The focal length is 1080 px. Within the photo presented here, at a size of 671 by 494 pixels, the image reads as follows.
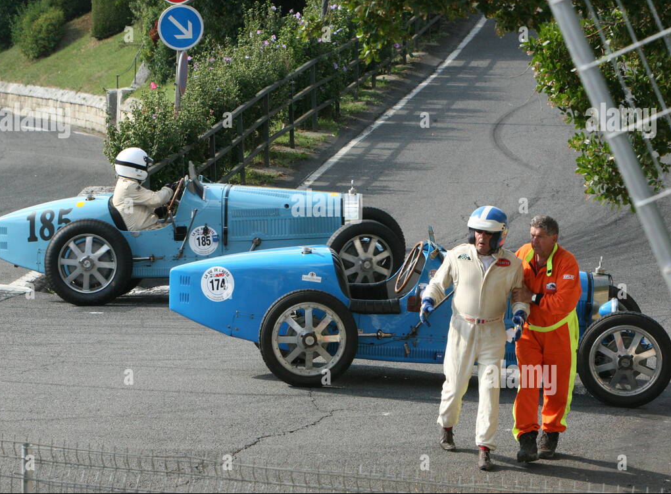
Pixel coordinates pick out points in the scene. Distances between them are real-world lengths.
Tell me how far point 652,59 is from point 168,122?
7770 mm

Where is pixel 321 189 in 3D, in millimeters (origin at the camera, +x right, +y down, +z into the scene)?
(-213, -865, 16163)

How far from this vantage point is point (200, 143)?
15.2m

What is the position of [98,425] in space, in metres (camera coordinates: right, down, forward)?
(-1.63, 1.23, 7.39)

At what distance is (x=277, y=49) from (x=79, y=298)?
30.7ft

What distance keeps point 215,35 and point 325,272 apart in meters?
20.2

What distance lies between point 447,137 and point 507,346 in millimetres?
11614

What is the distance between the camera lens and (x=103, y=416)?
7584mm

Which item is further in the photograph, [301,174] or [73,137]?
[73,137]

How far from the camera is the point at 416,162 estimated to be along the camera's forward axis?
17.8 metres

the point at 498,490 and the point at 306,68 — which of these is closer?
the point at 498,490

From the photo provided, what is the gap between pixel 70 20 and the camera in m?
38.9

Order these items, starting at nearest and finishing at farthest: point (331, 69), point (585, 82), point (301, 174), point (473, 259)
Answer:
point (585, 82) < point (473, 259) < point (301, 174) < point (331, 69)

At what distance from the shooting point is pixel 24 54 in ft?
122

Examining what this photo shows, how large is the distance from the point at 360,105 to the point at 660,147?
13.7m

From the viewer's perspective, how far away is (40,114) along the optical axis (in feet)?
103

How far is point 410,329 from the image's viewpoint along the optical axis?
828 cm

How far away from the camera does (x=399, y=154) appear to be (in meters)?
18.4

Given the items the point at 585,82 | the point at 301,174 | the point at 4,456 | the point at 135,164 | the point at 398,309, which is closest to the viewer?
the point at 585,82

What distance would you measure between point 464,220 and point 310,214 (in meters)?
3.50

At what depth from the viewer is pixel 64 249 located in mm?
11088

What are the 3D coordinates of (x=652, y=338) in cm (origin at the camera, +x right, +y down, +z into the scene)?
(229, 66, 781)
